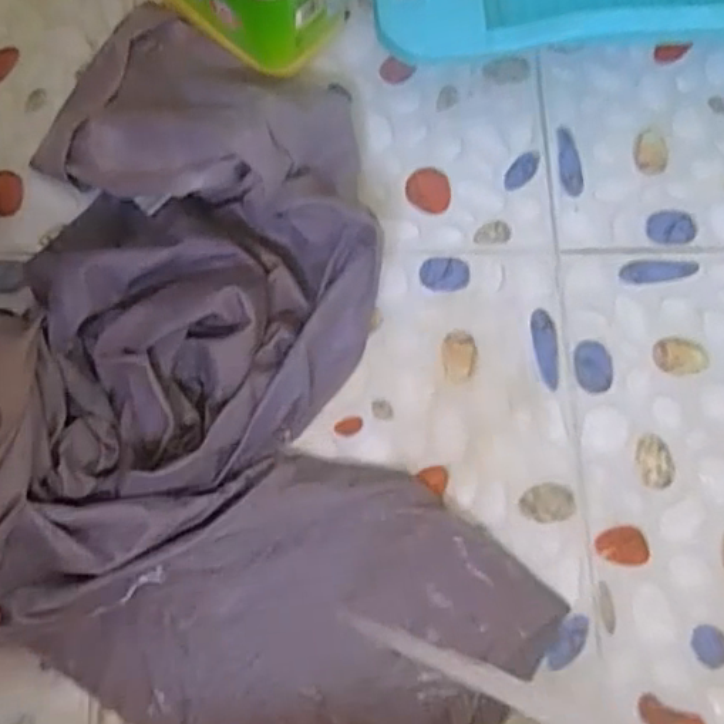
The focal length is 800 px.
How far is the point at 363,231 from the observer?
0.496 m

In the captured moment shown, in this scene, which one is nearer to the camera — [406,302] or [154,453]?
[154,453]

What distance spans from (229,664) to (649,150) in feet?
1.440

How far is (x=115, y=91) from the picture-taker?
53.3 cm

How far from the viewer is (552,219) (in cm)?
56.5

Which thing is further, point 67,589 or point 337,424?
point 337,424

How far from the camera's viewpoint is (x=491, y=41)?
509 millimetres

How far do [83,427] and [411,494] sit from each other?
0.205 meters

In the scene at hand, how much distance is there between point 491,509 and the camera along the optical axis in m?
0.528

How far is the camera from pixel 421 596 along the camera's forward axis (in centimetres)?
51.6

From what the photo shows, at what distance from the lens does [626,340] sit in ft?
1.819

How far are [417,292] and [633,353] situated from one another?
0.145 m

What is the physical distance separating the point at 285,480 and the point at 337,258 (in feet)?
0.459

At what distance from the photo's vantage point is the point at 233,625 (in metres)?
0.509

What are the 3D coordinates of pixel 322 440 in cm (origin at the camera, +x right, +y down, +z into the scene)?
(-2.7, 4.7, 52.7)

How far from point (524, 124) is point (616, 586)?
0.305 metres

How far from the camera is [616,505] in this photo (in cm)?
53.6

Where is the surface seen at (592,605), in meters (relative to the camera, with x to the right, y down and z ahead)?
(0.135, 0.140, 0.527)

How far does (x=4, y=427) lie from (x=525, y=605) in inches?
12.64

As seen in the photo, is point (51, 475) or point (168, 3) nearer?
point (51, 475)

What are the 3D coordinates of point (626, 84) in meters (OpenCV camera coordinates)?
(0.191, -0.202, 0.577)
